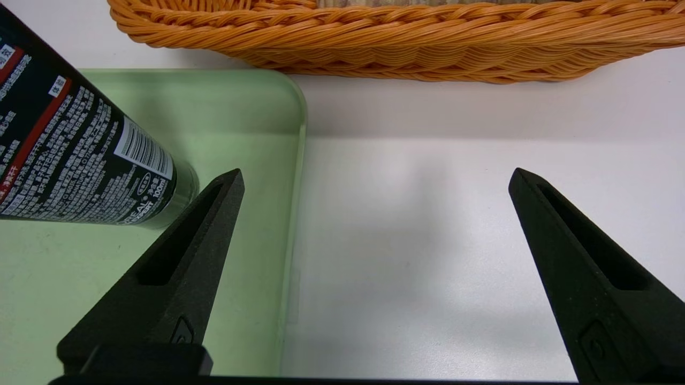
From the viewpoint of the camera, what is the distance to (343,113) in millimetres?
236

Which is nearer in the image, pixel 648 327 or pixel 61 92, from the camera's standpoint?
pixel 648 327

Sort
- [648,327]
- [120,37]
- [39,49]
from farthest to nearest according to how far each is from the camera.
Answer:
[120,37], [39,49], [648,327]

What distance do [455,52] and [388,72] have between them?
0.054 metres

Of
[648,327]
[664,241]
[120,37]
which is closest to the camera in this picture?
[648,327]

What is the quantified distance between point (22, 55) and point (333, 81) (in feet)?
0.536

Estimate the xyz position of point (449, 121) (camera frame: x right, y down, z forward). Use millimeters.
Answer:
(68, -48, 227)

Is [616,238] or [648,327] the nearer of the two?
[648,327]

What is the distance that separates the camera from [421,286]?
0.660 ft

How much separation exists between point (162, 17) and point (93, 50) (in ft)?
0.526

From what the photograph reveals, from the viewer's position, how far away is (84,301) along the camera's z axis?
21.5 centimetres

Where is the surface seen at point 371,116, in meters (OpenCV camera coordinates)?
(0.018, -0.053, 0.233)

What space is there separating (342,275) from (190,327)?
138mm

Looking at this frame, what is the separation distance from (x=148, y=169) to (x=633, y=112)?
0.946 feet

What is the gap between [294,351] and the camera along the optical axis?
199 mm

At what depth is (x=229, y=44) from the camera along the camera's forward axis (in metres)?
0.153

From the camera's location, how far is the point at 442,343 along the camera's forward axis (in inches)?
7.56

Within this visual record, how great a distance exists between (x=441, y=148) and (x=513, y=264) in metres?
0.082

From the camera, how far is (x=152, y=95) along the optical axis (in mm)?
245

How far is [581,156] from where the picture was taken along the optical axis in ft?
0.695

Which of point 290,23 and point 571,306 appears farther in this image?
point 290,23

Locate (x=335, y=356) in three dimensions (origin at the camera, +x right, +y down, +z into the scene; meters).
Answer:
(-0.006, 0.092, 0.196)

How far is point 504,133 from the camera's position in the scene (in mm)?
221
